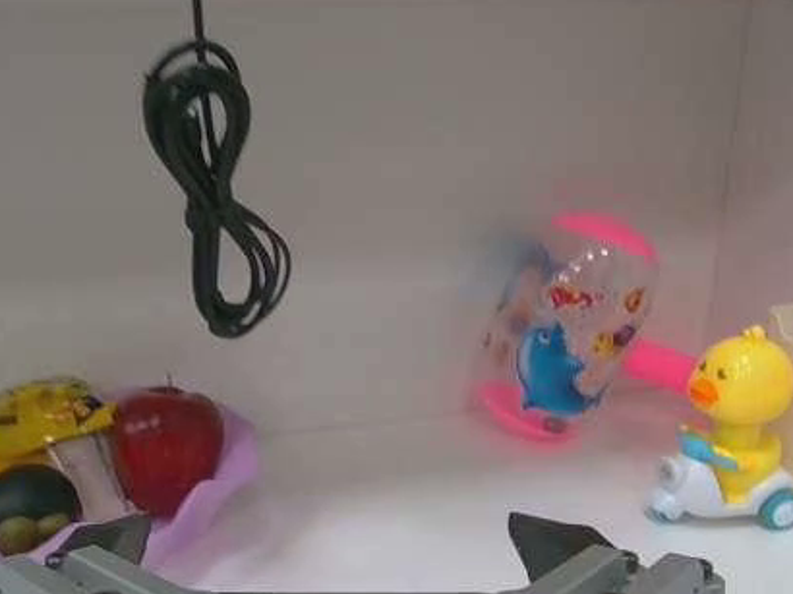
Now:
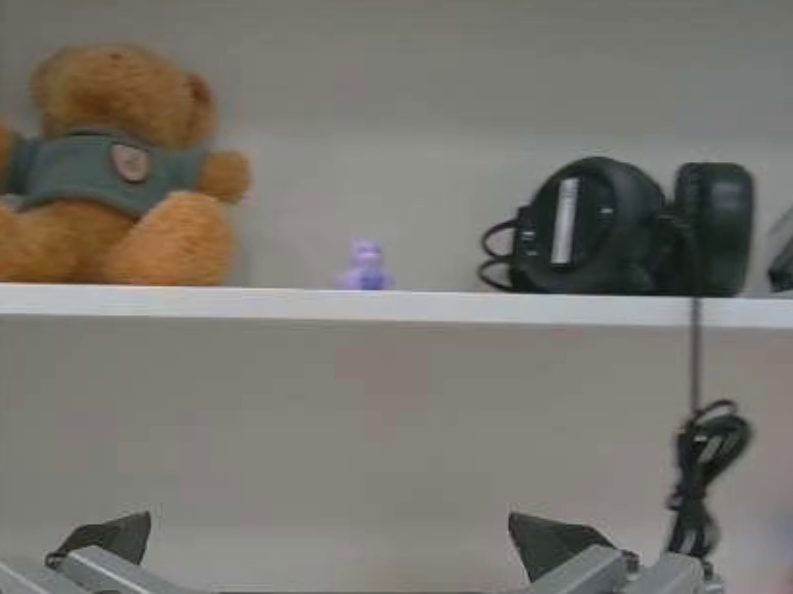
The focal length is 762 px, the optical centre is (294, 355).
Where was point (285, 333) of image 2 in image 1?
out of view
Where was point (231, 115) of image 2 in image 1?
out of view
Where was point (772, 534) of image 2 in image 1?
[482, 261]
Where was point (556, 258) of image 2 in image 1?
out of view
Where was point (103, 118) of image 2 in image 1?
out of view
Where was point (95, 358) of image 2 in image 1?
out of view
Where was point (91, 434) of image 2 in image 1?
out of view
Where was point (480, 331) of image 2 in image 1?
[79, 9]
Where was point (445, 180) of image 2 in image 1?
out of view
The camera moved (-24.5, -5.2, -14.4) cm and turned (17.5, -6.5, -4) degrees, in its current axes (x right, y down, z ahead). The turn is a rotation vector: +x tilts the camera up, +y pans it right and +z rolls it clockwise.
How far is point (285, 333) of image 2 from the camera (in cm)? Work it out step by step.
Match in image 1: out of view, so can't triangulate
Depth by eye ≈ 69.4 cm
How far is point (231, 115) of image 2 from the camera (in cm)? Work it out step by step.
Match in image 1: out of view, so can't triangulate
Depth by eye ≈ 68.7 cm
